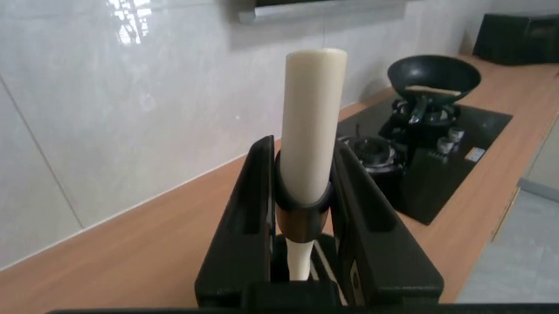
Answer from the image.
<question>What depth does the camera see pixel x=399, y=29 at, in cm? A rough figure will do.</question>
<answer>113 cm</answer>
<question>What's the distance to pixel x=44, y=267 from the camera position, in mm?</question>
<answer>501 mm</answer>
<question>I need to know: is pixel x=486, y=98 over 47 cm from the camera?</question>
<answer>yes</answer>
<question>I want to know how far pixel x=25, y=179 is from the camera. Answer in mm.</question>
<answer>504 mm</answer>
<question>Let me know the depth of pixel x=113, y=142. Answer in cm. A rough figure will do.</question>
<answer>58 cm</answer>
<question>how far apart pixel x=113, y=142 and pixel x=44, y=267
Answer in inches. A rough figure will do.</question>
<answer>10 in</answer>
